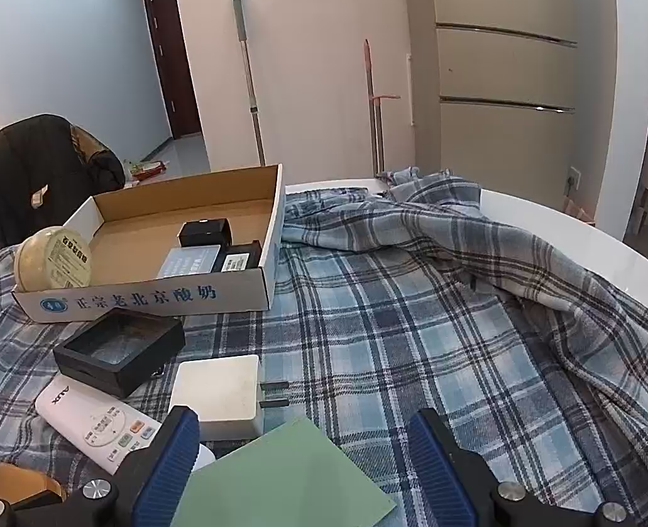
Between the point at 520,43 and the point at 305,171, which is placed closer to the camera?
the point at 520,43

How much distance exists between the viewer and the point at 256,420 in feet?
0.582

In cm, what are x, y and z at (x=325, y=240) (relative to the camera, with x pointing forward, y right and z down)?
(34.4, 0.1, -2.0)

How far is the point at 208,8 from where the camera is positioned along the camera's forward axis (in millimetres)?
1331

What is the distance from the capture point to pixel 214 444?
0.181m

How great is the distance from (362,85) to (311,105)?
23.4 cm

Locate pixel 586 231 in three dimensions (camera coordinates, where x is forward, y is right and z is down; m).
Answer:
(0.351, 0.286, -0.044)

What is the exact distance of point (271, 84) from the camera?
1524 millimetres

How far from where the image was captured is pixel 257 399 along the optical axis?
0.615ft

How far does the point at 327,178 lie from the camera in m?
1.749

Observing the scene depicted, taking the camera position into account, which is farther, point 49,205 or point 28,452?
point 49,205

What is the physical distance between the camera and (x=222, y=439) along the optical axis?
18.1 cm

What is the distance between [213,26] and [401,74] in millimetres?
816

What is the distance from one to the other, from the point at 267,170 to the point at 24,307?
278 mm

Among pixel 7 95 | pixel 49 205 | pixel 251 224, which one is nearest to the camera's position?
pixel 251 224

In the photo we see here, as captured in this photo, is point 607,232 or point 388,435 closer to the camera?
point 388,435

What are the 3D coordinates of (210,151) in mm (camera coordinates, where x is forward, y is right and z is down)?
(1683, -514, -528)

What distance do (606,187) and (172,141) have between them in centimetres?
413.5

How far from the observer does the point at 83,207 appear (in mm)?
385

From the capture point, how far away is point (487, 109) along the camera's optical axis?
111.8 cm

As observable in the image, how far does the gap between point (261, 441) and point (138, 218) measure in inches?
13.55

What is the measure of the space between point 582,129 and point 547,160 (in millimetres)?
406

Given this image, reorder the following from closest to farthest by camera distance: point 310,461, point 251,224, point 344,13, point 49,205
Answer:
1. point 310,461
2. point 251,224
3. point 49,205
4. point 344,13
